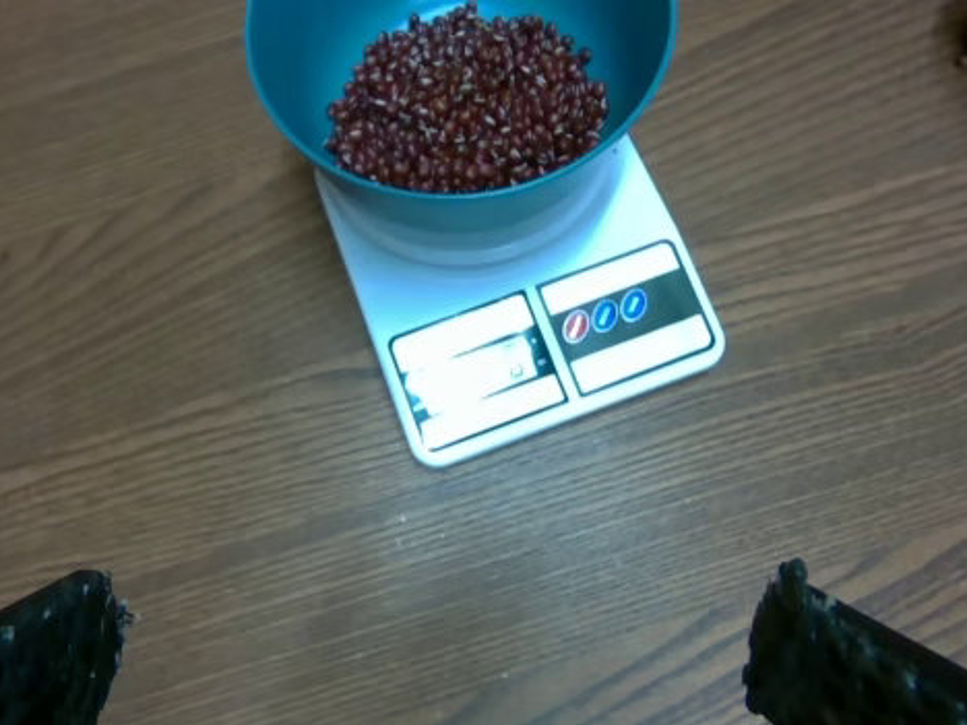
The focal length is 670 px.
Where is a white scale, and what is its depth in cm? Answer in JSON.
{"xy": [523, 337], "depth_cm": 30.8}
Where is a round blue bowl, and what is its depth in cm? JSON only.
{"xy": [308, 34], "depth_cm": 29.6}
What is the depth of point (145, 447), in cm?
32.4
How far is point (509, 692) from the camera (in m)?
0.285
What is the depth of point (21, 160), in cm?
37.6
